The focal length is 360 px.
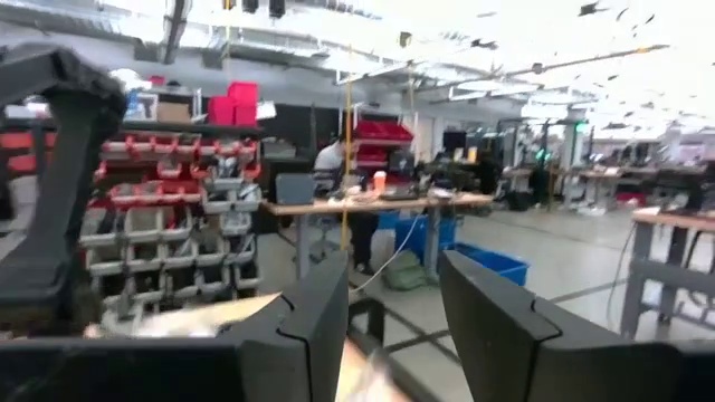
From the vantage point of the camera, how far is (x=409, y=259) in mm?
3078

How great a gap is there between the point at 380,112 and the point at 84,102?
16.929 ft

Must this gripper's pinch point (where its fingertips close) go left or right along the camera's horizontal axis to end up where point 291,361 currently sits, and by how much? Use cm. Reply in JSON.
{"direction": "left", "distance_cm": 2.0}

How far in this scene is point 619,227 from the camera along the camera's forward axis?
525.2cm

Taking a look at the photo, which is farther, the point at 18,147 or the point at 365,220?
the point at 365,220

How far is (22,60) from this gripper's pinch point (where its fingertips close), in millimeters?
447

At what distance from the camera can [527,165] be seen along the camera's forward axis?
5.735m

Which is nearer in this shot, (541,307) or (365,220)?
(541,307)

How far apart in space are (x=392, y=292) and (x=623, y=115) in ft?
15.830

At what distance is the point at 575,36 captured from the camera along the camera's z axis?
4.278 m

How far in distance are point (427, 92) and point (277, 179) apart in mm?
3982

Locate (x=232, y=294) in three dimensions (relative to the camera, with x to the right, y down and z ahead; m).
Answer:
(-0.741, 0.539, 2.108)

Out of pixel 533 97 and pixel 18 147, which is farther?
pixel 533 97

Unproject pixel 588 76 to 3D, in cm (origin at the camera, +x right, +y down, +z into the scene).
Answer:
(336.4, -185.2, 522.9)

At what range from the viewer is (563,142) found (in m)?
5.592

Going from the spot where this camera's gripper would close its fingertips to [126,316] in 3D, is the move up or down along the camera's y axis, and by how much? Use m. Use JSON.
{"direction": "down", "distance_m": 0.156}

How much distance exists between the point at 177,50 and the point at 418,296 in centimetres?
416.4

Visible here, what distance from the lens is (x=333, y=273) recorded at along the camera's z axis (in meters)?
0.087

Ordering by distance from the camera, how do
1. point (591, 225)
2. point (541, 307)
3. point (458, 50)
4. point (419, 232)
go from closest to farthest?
point (541, 307) → point (419, 232) → point (458, 50) → point (591, 225)

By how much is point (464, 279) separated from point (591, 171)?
6.547 metres

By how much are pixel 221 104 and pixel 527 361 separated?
7.056 feet

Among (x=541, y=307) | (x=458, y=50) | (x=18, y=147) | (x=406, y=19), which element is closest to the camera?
(x=541, y=307)

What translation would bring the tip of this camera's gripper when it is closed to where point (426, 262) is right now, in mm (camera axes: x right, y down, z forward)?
(569, 503, 2997)

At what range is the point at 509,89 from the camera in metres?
5.430

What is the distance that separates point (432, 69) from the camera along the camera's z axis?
17.601 feet

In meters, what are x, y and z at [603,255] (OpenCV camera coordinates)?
(2.708, 0.582, 3.943)

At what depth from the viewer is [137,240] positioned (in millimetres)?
1798
